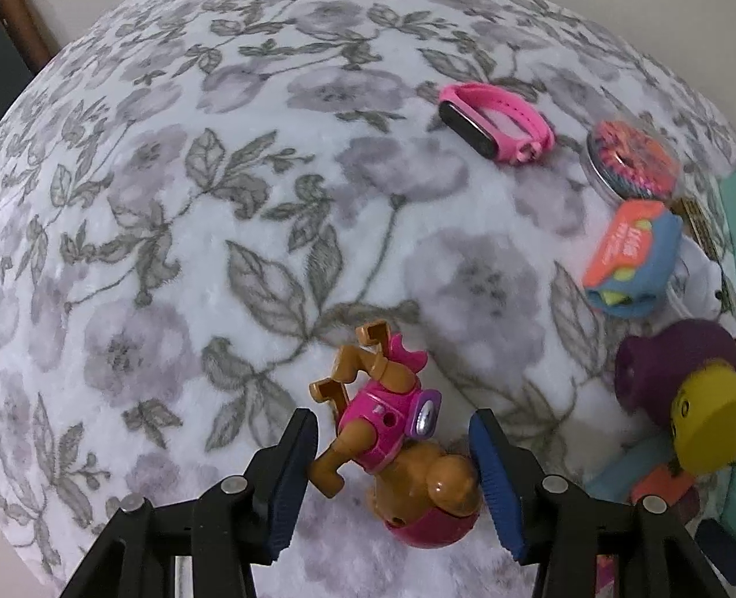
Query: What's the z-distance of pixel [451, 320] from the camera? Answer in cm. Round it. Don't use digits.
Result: Fifteen centimetres.
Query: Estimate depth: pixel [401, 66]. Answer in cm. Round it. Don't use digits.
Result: Twenty centimetres.
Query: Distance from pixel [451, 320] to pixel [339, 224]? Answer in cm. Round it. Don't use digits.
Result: Seven centimetres.
